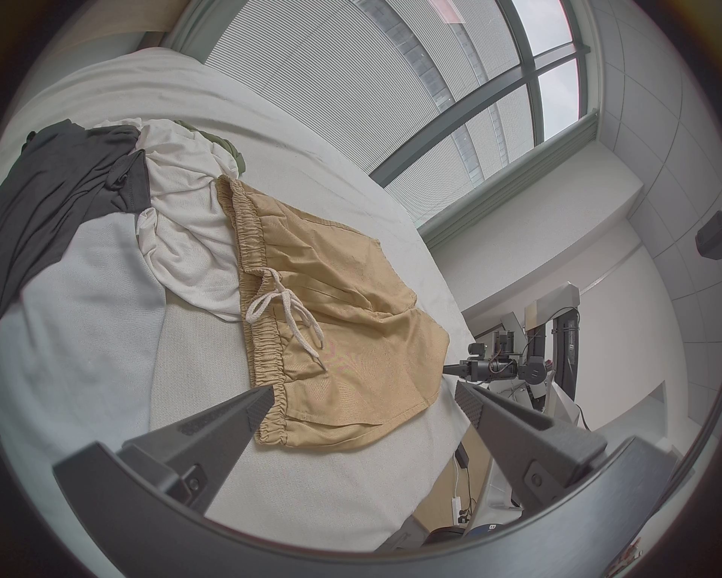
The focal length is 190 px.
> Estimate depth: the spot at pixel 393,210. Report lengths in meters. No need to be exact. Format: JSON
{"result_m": 1.13}
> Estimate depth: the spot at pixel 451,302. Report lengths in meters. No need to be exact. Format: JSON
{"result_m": 1.01}
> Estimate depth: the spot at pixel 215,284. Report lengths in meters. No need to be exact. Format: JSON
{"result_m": 0.18}
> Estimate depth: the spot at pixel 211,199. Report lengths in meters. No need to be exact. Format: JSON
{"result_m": 0.18}
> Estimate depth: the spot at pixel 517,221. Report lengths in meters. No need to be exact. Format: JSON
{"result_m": 1.64}
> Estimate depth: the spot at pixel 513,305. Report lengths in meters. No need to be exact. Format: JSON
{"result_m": 2.11}
